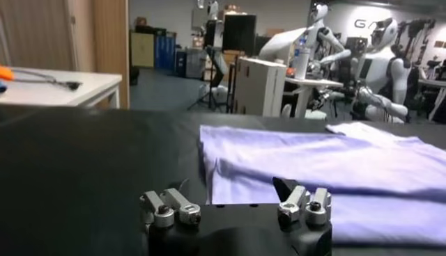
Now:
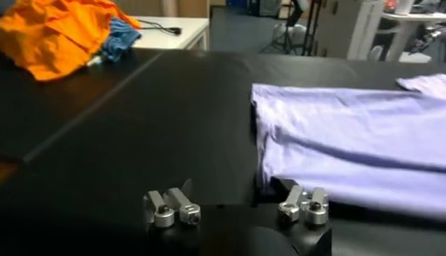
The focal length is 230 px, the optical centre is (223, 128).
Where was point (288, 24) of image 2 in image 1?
[211, 84]
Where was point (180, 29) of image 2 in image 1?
[78, 84]
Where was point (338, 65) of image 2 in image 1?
[249, 123]
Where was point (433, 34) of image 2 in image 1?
[324, 96]
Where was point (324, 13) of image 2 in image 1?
[239, 76]
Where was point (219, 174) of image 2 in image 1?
out of view
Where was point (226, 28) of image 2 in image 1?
[152, 87]
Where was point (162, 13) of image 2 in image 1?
[72, 68]
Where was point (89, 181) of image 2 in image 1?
out of view
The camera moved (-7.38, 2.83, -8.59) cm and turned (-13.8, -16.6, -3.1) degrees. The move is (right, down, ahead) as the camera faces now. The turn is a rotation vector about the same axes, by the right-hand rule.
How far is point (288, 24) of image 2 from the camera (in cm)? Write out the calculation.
Match in image 1: (211, 84)
Lens distortion: small
With the camera's turn undone = (211, 84) rotated by (13.8, 16.6, 3.1) degrees = (285, 21)
Shift in x = 285 − 288 = -3 px, too small to triangulate
Estimated depth ≈ 350.5 cm
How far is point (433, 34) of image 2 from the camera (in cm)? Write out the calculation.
Match in image 1: (324, 96)
Lens distortion: small
With the camera's turn undone = (324, 96) rotated by (13.8, 16.6, 3.1) degrees = (434, 32)
Shift in y = 32 − 34 = -2 px, too small to triangulate
Estimated depth ≈ 181.2 cm
